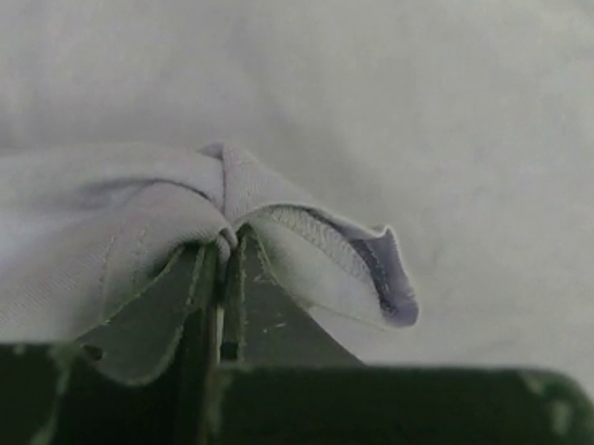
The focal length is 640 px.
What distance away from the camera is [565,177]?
36.2 cm

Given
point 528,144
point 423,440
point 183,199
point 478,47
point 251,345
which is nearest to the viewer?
point 423,440

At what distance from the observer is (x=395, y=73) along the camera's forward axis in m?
0.304

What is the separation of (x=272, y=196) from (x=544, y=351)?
0.268m

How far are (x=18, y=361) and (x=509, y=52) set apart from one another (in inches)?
13.34

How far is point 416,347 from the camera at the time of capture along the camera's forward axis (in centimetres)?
33.2

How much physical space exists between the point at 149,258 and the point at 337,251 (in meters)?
0.054

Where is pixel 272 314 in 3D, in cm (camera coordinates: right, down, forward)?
(-0.4, 1.3, 9.3)

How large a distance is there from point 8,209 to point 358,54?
0.570ft

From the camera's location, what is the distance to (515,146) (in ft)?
1.126

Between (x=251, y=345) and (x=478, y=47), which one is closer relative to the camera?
(x=251, y=345)

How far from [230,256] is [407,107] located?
20.8 cm

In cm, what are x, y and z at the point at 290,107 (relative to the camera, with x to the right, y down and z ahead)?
(-0.3, -5.2, 28.3)

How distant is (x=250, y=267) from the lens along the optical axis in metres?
0.115

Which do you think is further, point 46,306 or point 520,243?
point 520,243

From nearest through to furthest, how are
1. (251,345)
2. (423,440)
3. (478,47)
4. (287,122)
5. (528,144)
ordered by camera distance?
1. (423,440)
2. (251,345)
3. (287,122)
4. (478,47)
5. (528,144)

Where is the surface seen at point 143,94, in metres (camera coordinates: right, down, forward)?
(-0.063, -0.052, 0.254)

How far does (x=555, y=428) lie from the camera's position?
3.3 centimetres

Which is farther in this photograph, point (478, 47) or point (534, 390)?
point (478, 47)

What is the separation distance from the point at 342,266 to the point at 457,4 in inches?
7.57

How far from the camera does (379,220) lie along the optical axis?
31.2cm

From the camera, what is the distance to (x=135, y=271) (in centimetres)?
15.3

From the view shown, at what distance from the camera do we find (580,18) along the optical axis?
351mm
